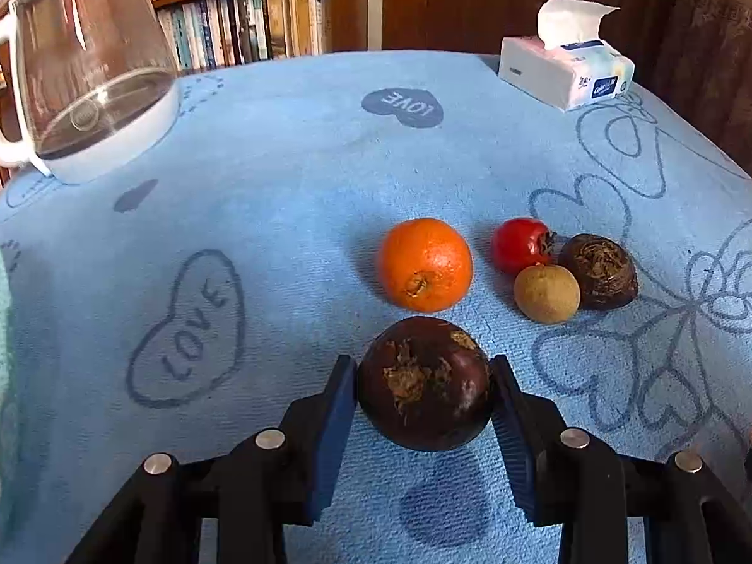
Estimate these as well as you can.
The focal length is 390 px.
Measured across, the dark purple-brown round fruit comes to 1.6 in.
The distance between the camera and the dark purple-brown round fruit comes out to 4.1 in.
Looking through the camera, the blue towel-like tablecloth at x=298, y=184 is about 8.5 in away.
